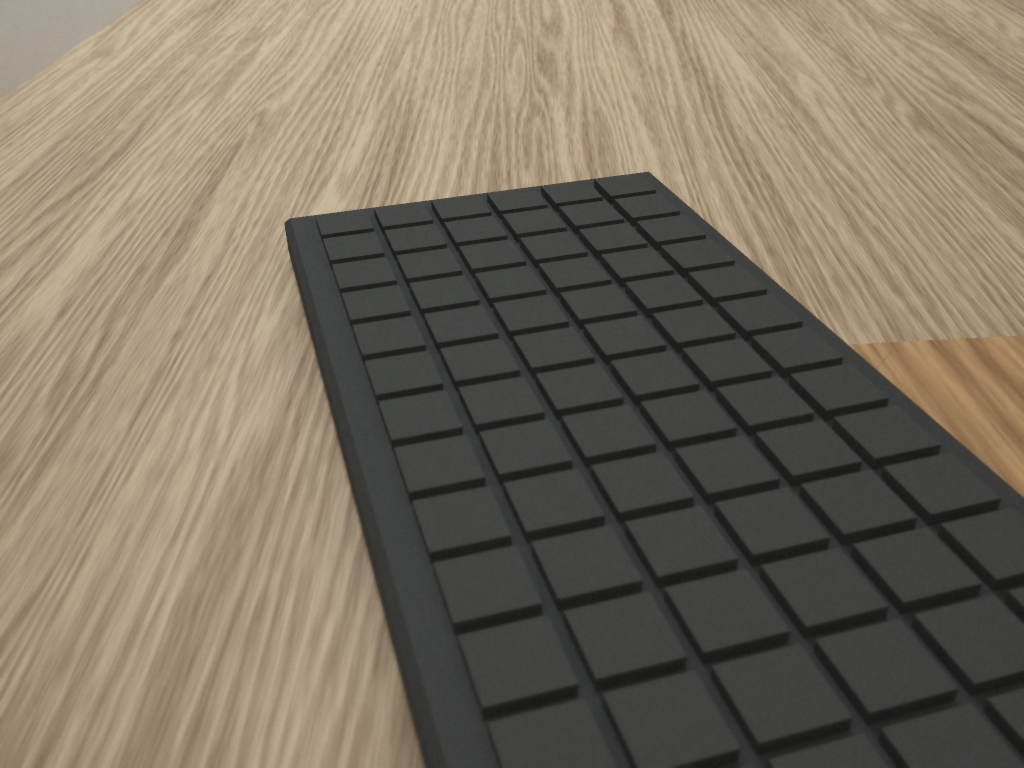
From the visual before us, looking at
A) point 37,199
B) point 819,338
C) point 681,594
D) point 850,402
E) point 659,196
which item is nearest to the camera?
point 681,594

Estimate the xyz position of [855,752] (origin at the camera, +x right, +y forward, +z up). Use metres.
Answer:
(0.051, 0.153, -0.055)

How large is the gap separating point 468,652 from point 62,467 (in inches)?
5.03

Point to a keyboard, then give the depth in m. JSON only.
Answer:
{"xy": [652, 498], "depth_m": 0.204}

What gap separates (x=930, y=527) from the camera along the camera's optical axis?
200 mm

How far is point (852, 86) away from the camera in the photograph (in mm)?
492

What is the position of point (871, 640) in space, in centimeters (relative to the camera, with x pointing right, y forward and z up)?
(6.0, 17.1, -4.3)

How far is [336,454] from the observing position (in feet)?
0.814

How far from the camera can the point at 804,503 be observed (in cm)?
20.7

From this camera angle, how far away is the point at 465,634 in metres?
0.174

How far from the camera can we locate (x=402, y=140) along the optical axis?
439 mm

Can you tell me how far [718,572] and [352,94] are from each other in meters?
0.372

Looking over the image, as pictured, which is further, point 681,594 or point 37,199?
point 37,199

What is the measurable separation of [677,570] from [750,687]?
1.12 inches

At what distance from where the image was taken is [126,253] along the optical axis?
34.8 cm

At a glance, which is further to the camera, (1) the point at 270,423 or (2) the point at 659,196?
(2) the point at 659,196

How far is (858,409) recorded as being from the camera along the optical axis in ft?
0.762

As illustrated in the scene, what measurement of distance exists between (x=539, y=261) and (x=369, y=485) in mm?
108
